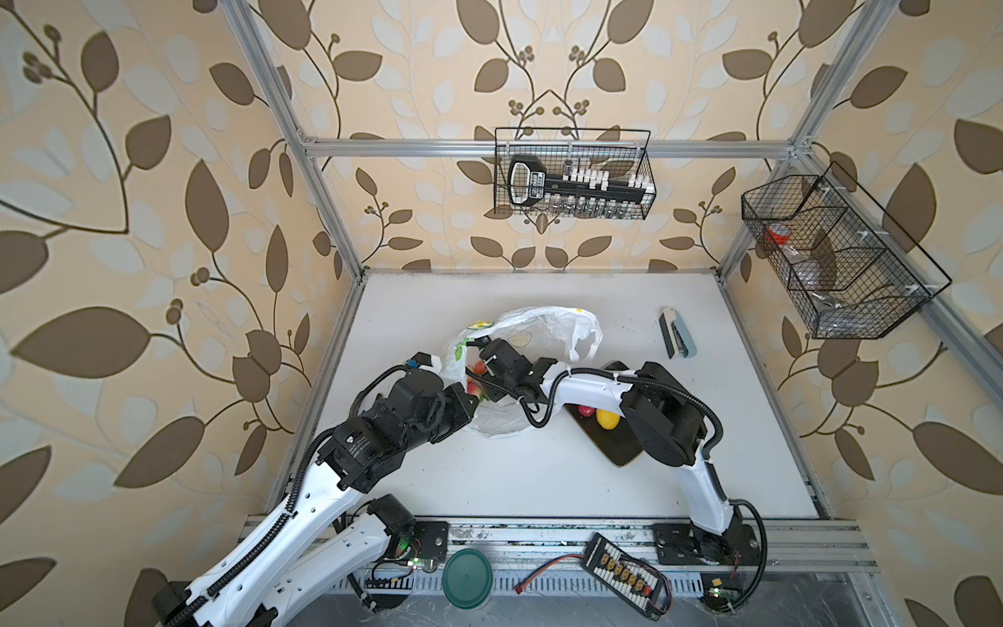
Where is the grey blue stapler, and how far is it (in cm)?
(674, 332), 104.3 cm
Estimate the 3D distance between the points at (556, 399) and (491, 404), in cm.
31.1
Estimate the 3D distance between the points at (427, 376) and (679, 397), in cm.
36.4
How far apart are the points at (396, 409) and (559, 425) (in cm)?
48.9
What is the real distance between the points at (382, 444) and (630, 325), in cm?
79.7
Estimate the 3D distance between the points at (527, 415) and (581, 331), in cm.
19.2
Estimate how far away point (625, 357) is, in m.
1.04
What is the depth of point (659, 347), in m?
1.05
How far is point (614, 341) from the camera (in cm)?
106.4
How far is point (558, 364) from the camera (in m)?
0.70
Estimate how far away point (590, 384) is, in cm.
61.1
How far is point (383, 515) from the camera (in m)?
0.66
